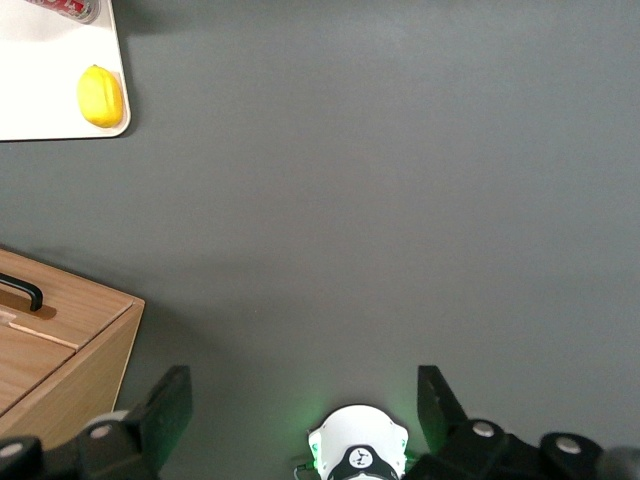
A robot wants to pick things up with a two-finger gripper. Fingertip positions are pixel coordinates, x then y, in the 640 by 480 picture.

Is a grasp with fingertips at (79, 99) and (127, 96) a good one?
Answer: Yes

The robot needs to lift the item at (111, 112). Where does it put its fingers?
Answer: [[75, 102], [130, 93]]

